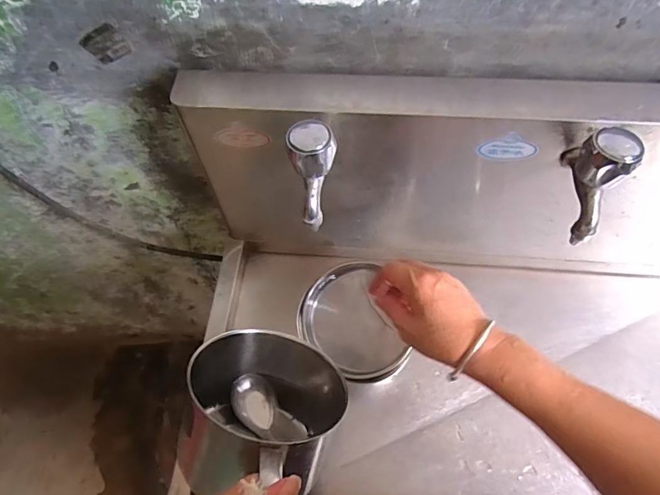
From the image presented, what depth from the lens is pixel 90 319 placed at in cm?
124.8

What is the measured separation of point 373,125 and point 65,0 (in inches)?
12.31

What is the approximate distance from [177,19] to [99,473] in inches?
50.89

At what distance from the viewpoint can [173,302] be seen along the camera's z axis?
109.2 centimetres

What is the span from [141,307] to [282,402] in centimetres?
76.0

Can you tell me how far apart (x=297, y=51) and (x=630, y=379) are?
22.19 inches

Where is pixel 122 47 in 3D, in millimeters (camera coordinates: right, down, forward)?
(-215, -207, 461)

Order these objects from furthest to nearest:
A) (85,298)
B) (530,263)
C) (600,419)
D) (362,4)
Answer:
(85,298) → (530,263) → (362,4) → (600,419)

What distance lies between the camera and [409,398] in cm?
56.6

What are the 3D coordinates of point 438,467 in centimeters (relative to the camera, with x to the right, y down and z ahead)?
(12.8, 26.0, 52.5)

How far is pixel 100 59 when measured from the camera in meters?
0.475

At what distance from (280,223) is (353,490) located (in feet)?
1.132

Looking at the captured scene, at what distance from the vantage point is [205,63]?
47.0 centimetres

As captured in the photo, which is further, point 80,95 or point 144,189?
point 144,189

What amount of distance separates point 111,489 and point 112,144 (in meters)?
1.099

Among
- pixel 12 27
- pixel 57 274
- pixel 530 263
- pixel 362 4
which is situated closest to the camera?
pixel 362 4

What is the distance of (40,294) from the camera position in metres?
1.102

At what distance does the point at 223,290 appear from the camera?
60.6 cm

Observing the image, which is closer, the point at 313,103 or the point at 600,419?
the point at 600,419

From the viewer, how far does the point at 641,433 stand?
300 millimetres

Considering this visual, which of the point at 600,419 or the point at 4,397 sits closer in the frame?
the point at 600,419

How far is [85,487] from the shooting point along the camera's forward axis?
1.233m

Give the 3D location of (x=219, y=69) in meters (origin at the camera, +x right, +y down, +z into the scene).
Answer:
(-0.118, -0.190, 0.474)
